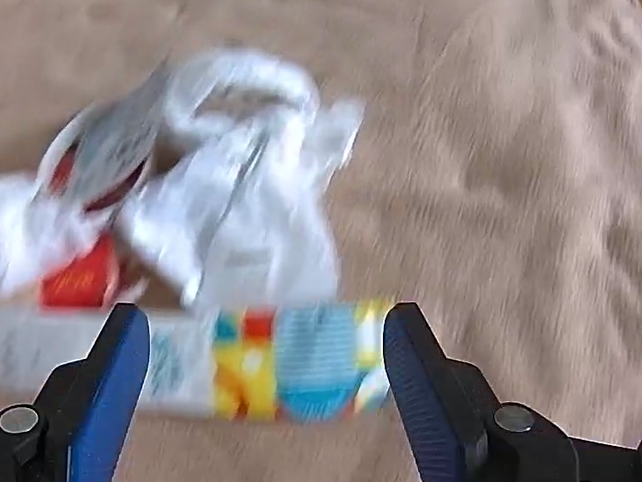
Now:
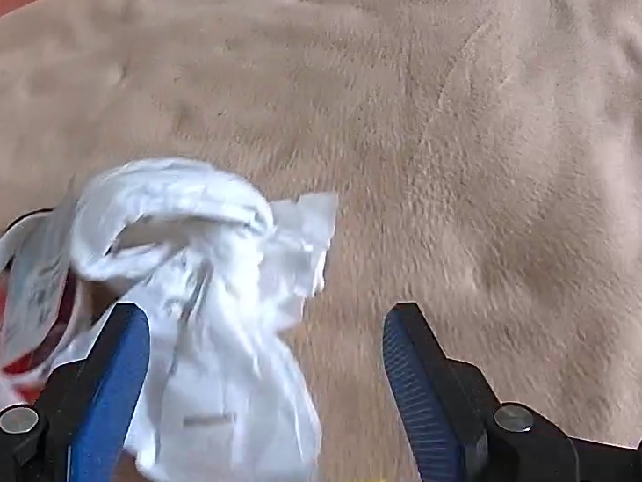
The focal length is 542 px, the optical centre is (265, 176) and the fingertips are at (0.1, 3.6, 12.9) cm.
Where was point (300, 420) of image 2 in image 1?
[324, 261]
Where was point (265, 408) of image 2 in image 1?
[297, 250]
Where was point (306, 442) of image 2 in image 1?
[328, 278]
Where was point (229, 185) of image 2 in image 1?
[292, 72]
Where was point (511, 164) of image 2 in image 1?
[493, 104]
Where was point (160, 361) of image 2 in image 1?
[214, 210]
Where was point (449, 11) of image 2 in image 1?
out of view
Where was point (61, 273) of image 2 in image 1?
[148, 128]
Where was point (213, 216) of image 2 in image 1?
[279, 93]
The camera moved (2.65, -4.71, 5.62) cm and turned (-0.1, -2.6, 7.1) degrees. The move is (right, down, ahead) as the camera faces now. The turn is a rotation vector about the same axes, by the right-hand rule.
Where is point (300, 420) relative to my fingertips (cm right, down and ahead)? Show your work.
In image 1: (324, 261)
Lens distortion: too large to triangulate
Depth ≈ 15.6 cm
Right of the camera ≈ 1.1 cm
Down from the camera ≈ 7.6 cm
Offset = (right, down, depth) - fingertips = (1.1, 7.6, 15.6) - (0.1, 3.6, 12.9) = (1.0, 4.0, 2.7) cm
Is that point where the fingertips would close? no
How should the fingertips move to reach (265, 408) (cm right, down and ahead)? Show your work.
In image 1: (297, 250)
Lens distortion: too large to triangulate
Depth ≈ 16.1 cm
Right of the camera ≈ 0.0 cm
Down from the camera ≈ 7.4 cm
Offset = (right, down, depth) - fingertips = (0.0, 7.4, 16.1) - (0.1, 3.6, 12.9) = (-0.1, 3.8, 3.2) cm
Is that point where the fingertips would close? no
